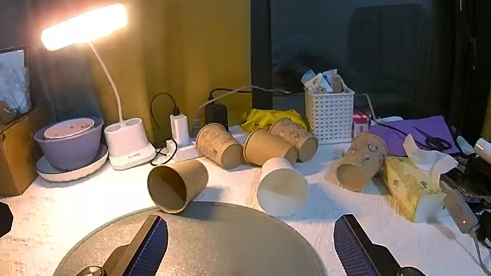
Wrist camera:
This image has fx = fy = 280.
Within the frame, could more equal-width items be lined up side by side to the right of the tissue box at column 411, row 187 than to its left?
No

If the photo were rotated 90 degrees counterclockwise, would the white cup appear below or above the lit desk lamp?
Above

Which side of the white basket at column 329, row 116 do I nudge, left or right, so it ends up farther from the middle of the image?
Left

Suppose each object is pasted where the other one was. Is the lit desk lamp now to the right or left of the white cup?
Right

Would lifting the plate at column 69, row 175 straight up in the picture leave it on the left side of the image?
Yes

